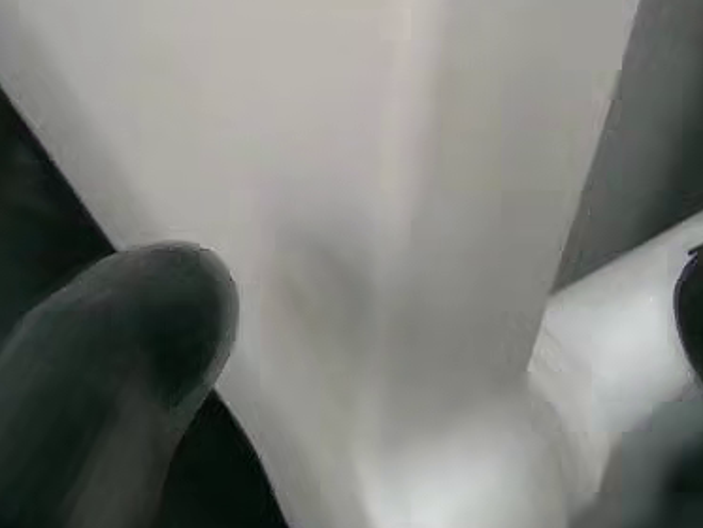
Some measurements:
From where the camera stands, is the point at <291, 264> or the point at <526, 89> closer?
The point at <526, 89>
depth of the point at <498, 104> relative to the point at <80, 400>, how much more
23 millimetres
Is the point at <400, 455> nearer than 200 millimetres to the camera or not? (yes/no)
Yes
